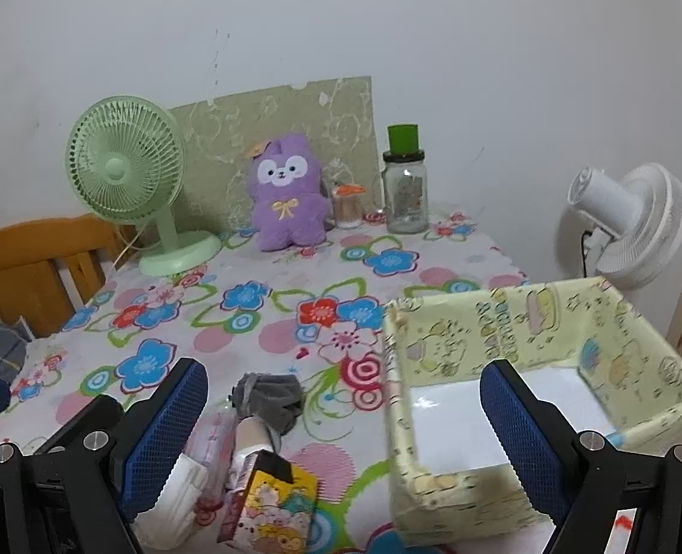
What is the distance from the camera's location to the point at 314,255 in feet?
1.96

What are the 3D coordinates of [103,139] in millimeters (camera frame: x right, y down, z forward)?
(-360, -204, 445)

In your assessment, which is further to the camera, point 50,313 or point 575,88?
point 50,313

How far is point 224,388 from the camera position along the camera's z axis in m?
0.34

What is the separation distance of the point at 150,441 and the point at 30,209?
3.306ft

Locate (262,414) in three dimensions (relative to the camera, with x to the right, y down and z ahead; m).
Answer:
(-0.063, 0.111, 0.279)

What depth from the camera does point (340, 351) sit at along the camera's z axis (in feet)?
1.24

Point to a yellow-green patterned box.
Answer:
(538,390)

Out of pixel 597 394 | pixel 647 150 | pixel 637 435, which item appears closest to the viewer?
pixel 637 435

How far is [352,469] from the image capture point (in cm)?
25.0

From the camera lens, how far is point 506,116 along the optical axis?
0.66 meters

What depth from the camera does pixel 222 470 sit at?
25.3 centimetres

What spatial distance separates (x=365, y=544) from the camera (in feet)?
0.64

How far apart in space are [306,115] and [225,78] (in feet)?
0.59

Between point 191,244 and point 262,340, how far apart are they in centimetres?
33.8

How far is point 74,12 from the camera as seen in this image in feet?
1.62

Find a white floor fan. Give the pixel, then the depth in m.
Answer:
[626, 223], 0.575 m

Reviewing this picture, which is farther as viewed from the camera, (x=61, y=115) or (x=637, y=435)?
(x=61, y=115)

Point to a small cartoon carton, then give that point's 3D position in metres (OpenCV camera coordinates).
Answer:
[274,517], at (-0.040, 0.147, 0.188)

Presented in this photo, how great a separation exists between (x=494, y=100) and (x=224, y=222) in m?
0.63
